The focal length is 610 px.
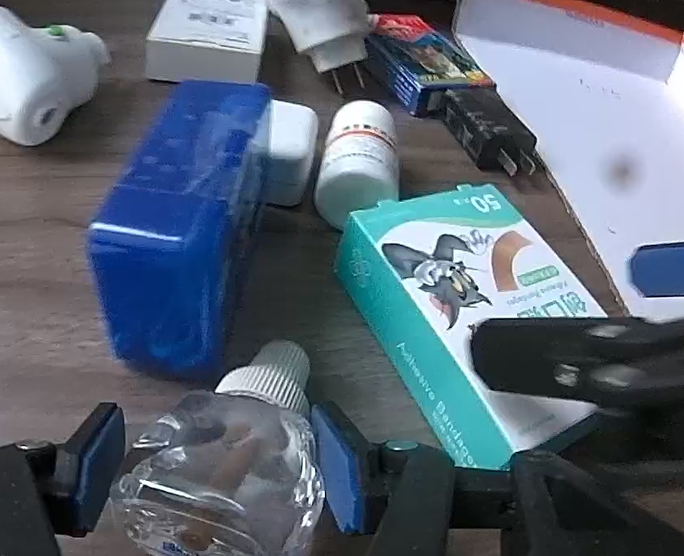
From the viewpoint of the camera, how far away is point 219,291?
16.4cm

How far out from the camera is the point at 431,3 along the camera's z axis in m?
0.457

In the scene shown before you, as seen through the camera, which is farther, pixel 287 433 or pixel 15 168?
pixel 15 168

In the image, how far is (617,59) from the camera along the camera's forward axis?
444mm

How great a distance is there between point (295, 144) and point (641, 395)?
0.540 feet

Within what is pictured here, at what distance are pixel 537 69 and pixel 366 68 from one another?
0.459 feet

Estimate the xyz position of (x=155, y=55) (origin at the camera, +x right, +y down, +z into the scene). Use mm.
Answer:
(-91, -114, 285)

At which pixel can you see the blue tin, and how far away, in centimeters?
[181, 228], 14.8 centimeters

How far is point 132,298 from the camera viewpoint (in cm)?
15.7

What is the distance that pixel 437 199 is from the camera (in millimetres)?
220

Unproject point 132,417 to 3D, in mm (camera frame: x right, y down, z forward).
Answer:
(-62, 42, 172)

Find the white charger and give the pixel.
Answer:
[291,154]

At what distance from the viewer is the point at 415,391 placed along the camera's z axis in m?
0.195

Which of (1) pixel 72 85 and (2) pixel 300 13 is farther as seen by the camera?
(2) pixel 300 13

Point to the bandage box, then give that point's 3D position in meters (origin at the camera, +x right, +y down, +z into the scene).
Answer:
(457,325), at (0.035, 0.014, 0.181)

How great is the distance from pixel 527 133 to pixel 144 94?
0.645 feet

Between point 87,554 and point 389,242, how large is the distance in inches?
5.25

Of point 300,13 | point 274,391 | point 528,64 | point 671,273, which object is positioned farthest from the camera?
point 528,64

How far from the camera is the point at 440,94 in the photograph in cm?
31.8

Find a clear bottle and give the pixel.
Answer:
(221, 487)

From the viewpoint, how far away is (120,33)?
1.077 ft
